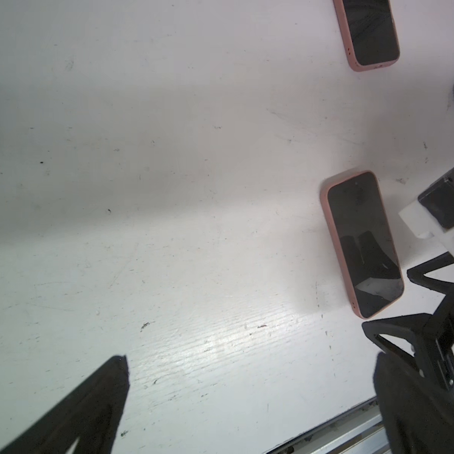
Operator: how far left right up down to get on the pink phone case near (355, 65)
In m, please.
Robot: right by 0.116 and up by 0.108
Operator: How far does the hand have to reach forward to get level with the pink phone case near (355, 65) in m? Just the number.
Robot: 0.275
